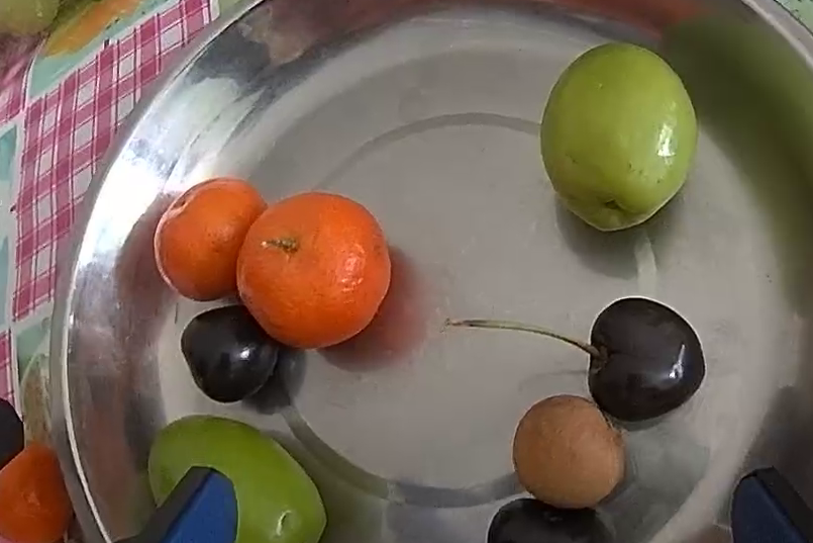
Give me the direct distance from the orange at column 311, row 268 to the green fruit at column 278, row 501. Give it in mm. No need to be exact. 55 mm
